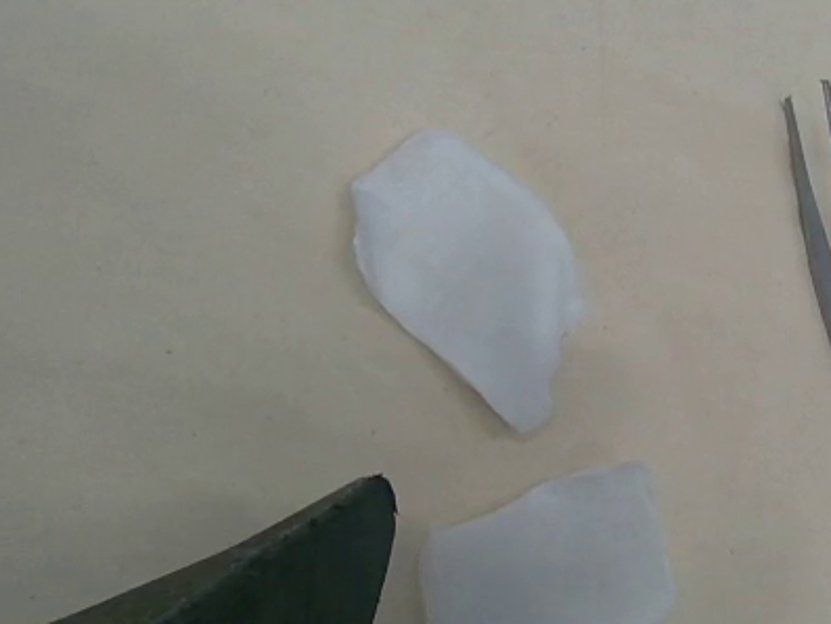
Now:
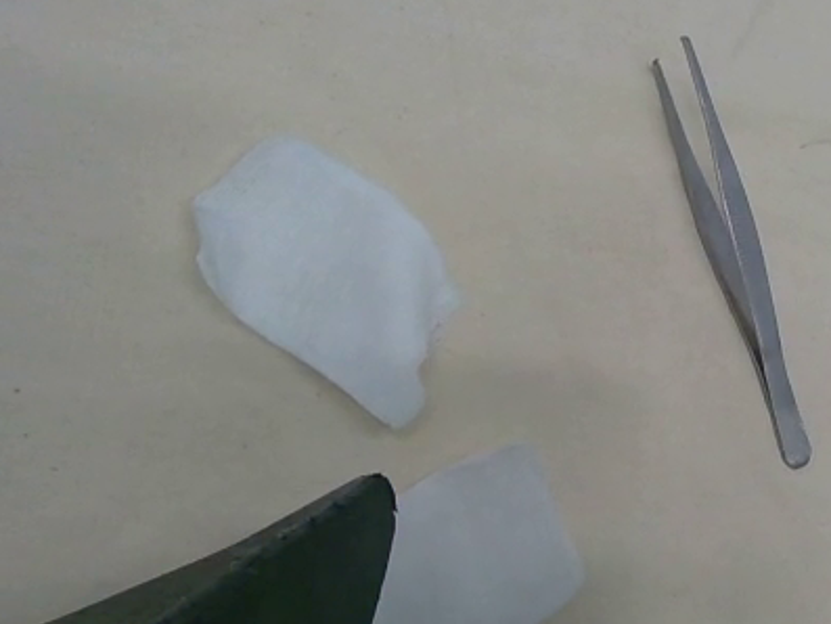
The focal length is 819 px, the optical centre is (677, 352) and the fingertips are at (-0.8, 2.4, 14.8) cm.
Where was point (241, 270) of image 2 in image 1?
[389, 257]
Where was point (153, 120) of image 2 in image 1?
[322, 99]
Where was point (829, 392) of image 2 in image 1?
out of view
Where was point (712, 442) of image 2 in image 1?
[804, 479]
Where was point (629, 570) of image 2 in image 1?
[718, 596]
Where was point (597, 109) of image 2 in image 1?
[730, 139]
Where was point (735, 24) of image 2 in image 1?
out of view
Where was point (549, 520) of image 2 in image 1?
[650, 539]
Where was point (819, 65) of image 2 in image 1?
out of view
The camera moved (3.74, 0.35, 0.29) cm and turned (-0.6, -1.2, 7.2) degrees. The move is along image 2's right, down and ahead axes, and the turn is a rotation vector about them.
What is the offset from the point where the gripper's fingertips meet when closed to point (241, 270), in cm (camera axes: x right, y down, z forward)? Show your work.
Same point in image 1: (389, 257)
Lens distortion: small
Without the rotation = (389, 257) rotated by (0.6, 1.2, -7.2) degrees = (398, 285)
Parallax in x = 398 - 241 = 157 px
Pixels from centre = 398 - 677 = -279 px
Depth = (focal length × move right - pixels from centre × move ahead) / parallax = (819 × 3.74 - (-279) × 0.29) / 157 = (3063.06 - (-80.91)) / 157 = 3143.97 / 157 = 20.0 cm
Right of the camera ≈ -10.8 cm
Down from the camera ≈ -2.0 cm
From the fingertips = (right, down, depth) - fingertips = (-10.8, -2.0, 20.0) - (-0.8, 2.4, 14.8) = (-10.0, -4.4, 5.2) cm
Between the fingers? no
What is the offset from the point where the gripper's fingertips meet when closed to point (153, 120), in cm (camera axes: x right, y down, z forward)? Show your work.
Same point in image 1: (322, 99)
Lens distortion: small
Without the rotation = (322, 99) rotated by (0.6, 1.2, -7.2) degrees = (312, 137)
Parallax in x = 312 - 153 = 159 px
Pixels from centre = 312 - 677 = -365 px
Depth = (focal length × move right - pixels from centre × move ahead) / parallax = (819 × 3.74 - (-365) × 0.29) / 159 = (3063.06 - (-105.85)) / 159 = 3168.91 / 159 = 19.9 cm
Right of the camera ≈ -12.9 cm
Down from the camera ≈ -5.7 cm
From the fingertips = (right, down, depth) - fingertips = (-12.9, -5.7, 19.9) - (-0.8, 2.4, 14.8) = (-12.1, -8.1, 5.1) cm
Between the fingers? no
